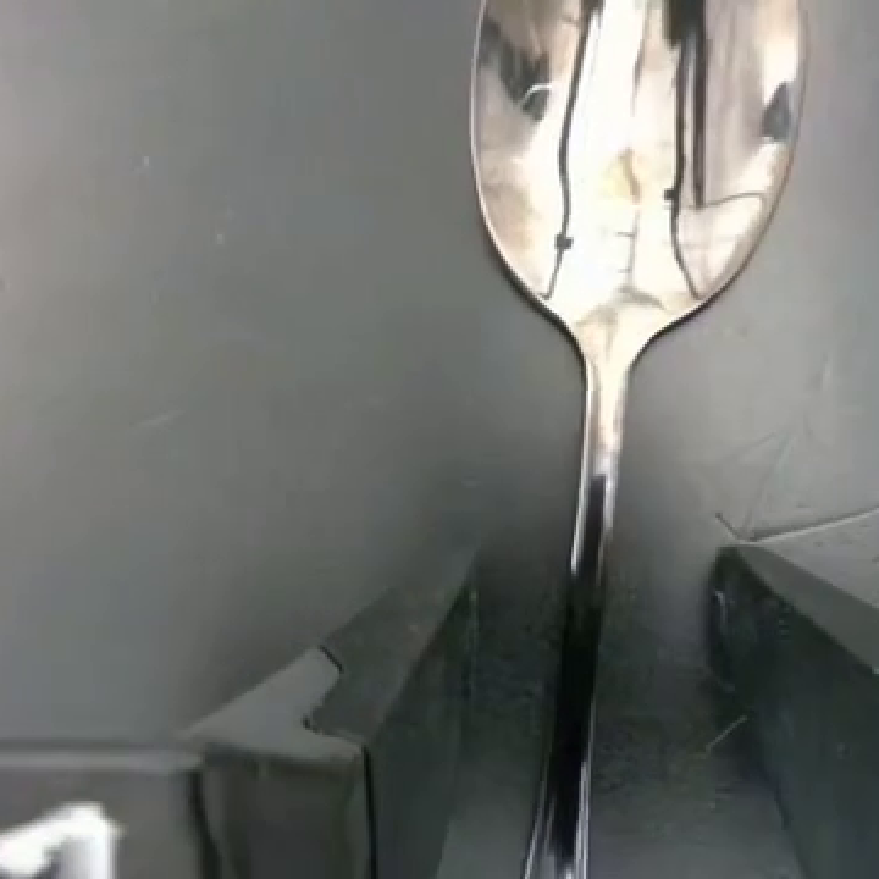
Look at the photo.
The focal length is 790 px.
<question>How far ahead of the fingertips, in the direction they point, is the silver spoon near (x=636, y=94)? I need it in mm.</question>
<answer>14 millimeters</answer>
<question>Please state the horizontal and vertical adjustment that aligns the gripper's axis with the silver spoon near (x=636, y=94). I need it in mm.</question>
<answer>3 millimeters to the right / 62 millimeters up</answer>
